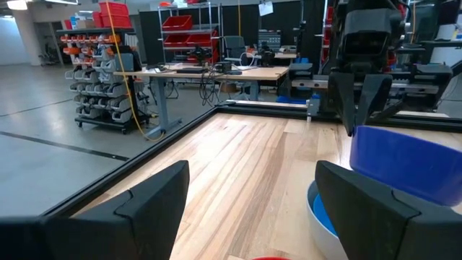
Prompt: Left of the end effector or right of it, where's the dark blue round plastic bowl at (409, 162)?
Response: Right for the dark blue round plastic bowl at (409, 162).

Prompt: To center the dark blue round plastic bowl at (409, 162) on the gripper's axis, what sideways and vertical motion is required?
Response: Aligning the claw with the dark blue round plastic bowl at (409, 162) in the tool frame takes 14 cm to the right and 4 cm down.

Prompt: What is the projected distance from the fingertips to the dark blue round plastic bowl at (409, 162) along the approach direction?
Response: Close to 8 cm.

